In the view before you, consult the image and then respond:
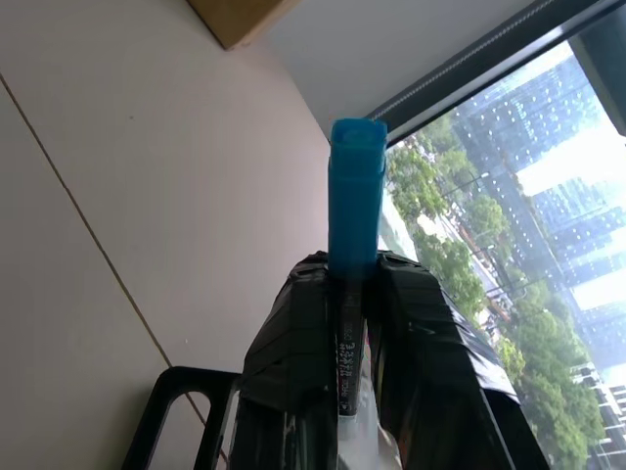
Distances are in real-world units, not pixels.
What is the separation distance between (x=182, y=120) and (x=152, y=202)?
0.321 ft

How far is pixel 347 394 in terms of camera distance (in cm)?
10.5

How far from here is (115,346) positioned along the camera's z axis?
184 mm

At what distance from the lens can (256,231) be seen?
321mm

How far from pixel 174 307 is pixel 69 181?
8.8 centimetres

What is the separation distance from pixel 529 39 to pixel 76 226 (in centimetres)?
89.0

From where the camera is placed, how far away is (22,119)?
0.198m

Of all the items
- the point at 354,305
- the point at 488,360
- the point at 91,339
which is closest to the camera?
the point at 488,360

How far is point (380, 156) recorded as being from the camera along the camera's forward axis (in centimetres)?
7.5

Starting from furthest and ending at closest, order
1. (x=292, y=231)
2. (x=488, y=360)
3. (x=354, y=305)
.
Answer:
(x=292, y=231) → (x=354, y=305) → (x=488, y=360)

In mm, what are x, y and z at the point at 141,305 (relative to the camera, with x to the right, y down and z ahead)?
(-89, 37, 205)

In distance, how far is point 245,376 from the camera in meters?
0.064

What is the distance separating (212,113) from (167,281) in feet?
0.629

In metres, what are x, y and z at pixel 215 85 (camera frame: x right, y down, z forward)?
(-0.094, -0.152, 0.390)

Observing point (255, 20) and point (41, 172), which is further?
point (255, 20)

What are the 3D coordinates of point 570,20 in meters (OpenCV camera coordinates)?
(0.511, -0.419, 0.743)

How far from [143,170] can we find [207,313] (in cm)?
10.2

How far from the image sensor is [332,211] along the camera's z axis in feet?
0.262

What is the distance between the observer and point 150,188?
0.810 ft

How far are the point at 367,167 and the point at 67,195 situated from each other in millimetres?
186

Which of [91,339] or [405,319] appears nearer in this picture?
[405,319]

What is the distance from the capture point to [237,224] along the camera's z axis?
0.996 ft
